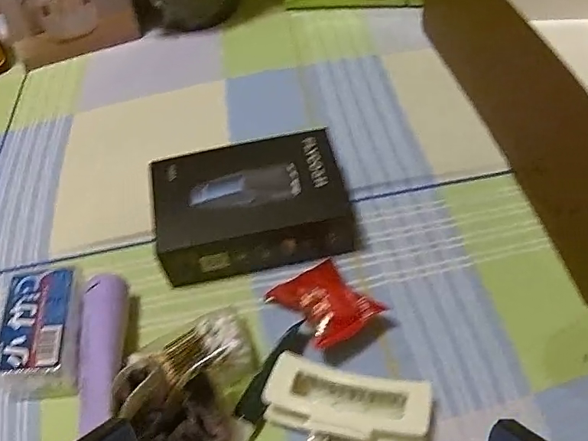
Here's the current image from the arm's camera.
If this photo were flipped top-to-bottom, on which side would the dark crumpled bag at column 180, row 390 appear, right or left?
Left.
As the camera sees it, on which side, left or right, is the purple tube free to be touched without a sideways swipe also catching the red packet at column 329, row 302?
Left.
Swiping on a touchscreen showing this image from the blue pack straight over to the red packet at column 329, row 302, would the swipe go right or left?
Right.
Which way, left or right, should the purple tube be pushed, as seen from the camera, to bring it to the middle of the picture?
Right.
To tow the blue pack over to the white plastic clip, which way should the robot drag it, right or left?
Right.
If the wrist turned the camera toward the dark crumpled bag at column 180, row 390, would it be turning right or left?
Left.
